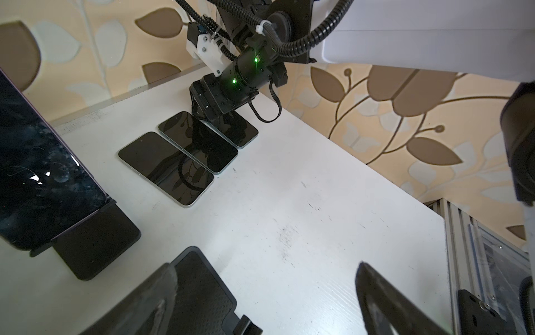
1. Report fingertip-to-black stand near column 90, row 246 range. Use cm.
Around 26.0 cm.
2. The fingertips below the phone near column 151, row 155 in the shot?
Yes.
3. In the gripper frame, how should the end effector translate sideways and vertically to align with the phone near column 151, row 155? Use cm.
19.3 cm to the left, then 3.8 cm down.
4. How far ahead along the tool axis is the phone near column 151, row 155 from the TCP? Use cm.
Around 23.1 cm.
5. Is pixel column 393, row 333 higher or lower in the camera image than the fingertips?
Lower.
